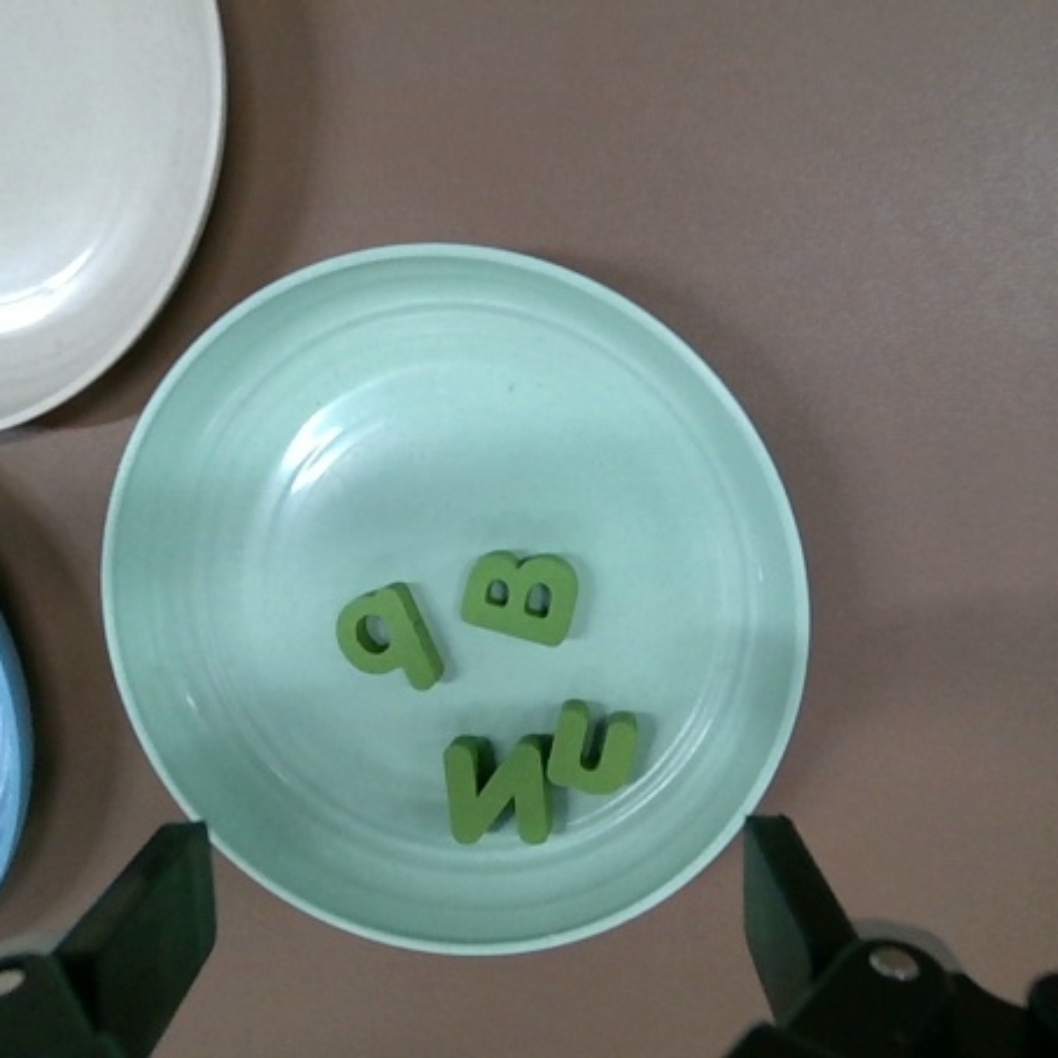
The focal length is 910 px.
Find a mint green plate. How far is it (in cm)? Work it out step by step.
Location: (406, 411)
Opposite edges: (454, 248), (454, 951)
Size in the image = 951 - 248 = 703 px
Real size: about 19.5 cm
Depth = focal length * real size / size in the image = 910 * 19.5 / 703 = 25.2 cm
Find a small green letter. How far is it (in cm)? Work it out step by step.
Location: (381, 628)
Opposite edges: (352, 661), (426, 627)
Size in the image = sqrt((426 - 352)^2 + (661 - 627)^2) = 81 px
Real size: about 2.4 cm
Depth = focal length * real size / size in the image = 910 * 2.4 / 81 = 27.0 cm
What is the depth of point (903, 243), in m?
0.236
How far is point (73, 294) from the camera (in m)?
0.272
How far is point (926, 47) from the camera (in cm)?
22.9
